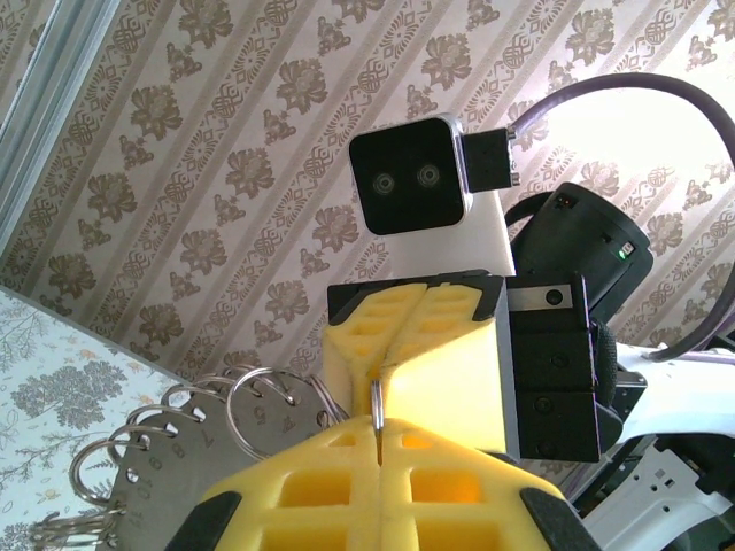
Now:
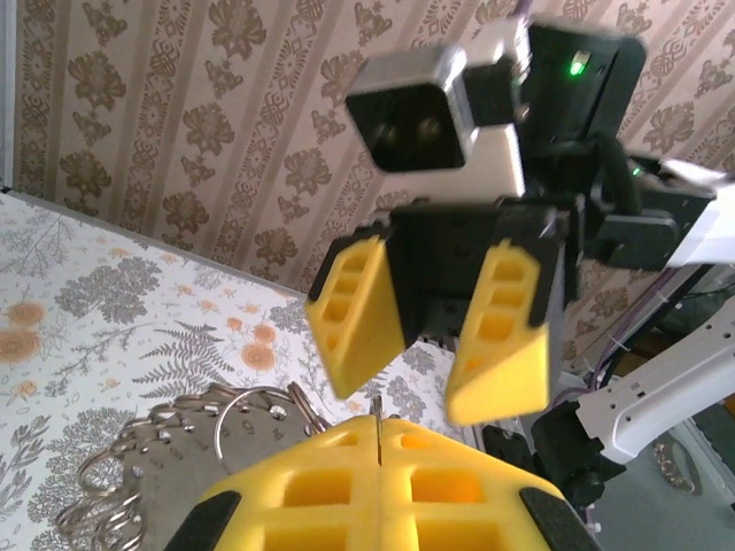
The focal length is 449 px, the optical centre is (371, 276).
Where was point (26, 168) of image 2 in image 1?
[13, 261]
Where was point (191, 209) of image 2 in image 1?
[167, 321]
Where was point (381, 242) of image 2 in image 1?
moved
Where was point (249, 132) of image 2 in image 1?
[241, 258]
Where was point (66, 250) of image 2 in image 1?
[34, 346]
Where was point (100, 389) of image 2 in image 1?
[37, 500]
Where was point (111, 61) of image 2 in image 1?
[130, 182]
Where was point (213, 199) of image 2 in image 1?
[191, 314]
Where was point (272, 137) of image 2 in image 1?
[261, 265]
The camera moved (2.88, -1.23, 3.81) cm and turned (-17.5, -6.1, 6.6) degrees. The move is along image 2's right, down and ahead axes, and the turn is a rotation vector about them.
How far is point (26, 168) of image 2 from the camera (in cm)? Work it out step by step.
In image 1: (13, 261)
Lens distortion: small
Without the rotation = (13, 261) rotated by (17.5, 6.1, -6.6) degrees = (65, 163)
Disparity in x = 65 - 26 = 39 px
Pixels from centre = 65 - 371 = -306 px
Depth = (focal length × move right - pixels from centre × move ahead) / disparity = (449 × 2.88 - (-306) × 3.81) / 39 = (1293.12 - (-1165.86)) / 39 = 2458.98 / 39 = 63.1 cm
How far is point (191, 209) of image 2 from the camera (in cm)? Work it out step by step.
In image 1: (167, 321)
Lens distortion: small
Without the rotation = (167, 321) rotated by (17.5, 6.1, -6.6) degrees = (219, 204)
Disparity in x = 219 - 191 = 28 px
Pixels from centre = 219 - 371 = -152 px
Depth = (focal length × move right - pixels from centre × move ahead) / disparity = (449 × 2.88 - (-152) × 3.81) / 28 = (1293.12 - (-579.12)) / 28 = 1872.24 / 28 = 66.9 cm
